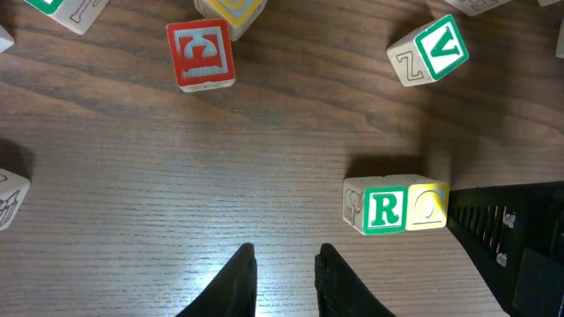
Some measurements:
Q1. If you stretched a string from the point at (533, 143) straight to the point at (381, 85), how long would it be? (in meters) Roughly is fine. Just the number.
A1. 0.15

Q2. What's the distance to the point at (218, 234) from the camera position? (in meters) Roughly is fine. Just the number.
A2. 0.18

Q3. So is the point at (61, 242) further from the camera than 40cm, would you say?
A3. no

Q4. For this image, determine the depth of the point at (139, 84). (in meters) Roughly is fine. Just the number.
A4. 0.16

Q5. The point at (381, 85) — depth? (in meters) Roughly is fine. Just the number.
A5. 0.20

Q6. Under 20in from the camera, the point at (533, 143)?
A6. yes

